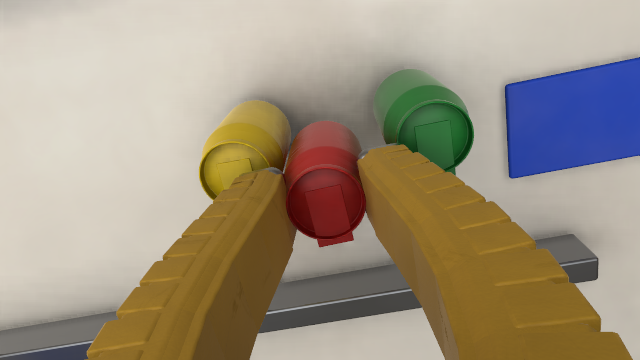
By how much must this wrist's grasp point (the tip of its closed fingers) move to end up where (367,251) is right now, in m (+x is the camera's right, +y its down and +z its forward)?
(0.027, 0.039, 0.101)

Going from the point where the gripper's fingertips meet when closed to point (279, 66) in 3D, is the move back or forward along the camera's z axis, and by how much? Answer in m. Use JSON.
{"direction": "forward", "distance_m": 0.058}

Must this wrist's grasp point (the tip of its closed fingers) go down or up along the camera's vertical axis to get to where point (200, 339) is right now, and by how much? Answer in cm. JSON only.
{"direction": "down", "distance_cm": 2.7}

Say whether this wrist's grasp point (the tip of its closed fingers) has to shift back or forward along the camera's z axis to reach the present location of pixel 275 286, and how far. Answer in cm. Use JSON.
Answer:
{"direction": "back", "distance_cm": 3.0}

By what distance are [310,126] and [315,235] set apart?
2.40 inches

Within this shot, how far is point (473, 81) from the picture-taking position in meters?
0.23

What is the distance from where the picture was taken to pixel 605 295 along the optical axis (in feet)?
0.92

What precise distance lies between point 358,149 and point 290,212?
0.148 ft

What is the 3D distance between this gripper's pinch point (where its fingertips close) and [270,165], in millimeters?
25

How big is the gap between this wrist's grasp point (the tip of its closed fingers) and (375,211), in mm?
28

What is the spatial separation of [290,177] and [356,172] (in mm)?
25

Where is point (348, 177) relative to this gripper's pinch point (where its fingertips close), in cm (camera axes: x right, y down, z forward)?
(0.8, -0.7, -1.0)

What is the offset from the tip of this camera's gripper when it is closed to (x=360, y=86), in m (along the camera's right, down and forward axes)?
(0.019, -0.056, 0.061)

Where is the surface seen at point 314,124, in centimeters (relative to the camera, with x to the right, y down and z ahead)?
(-0.3, -2.7, 20.5)

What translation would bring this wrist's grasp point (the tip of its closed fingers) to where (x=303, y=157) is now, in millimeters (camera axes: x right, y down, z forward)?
(-9, -14, -3)

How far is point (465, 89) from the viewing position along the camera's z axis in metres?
0.23

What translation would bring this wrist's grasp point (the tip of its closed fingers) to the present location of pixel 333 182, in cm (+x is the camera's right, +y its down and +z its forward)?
(0.3, -0.5, -0.9)

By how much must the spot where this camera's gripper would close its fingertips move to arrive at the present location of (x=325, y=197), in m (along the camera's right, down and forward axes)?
(0.000, 0.001, -0.008)

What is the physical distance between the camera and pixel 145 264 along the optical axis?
0.904 feet

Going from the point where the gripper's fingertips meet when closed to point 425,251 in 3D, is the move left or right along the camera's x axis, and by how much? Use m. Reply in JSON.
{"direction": "right", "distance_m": 0.022}
